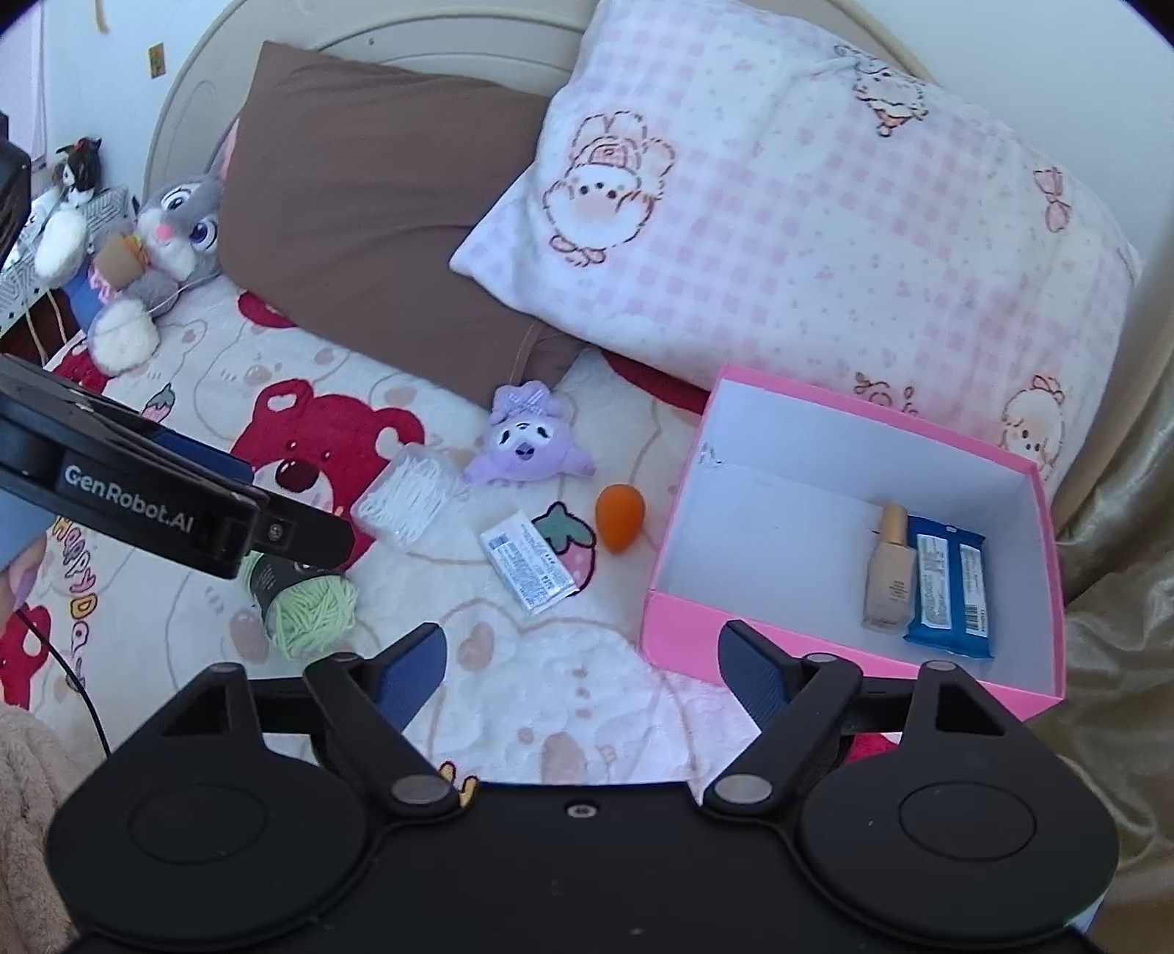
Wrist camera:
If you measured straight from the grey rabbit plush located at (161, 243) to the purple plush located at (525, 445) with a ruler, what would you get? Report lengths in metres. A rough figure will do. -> Somewhere around 0.72 metres.
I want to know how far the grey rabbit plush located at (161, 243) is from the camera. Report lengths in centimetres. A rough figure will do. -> Around 59 centimetres.
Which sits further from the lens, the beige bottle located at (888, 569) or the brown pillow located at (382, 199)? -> The brown pillow is further away.
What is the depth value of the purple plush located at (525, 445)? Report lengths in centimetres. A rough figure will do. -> 46 centimetres from the camera.
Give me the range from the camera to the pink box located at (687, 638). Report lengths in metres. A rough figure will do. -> Depth: 0.32 metres.
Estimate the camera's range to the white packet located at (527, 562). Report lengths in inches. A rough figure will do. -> Looks like 16 inches.
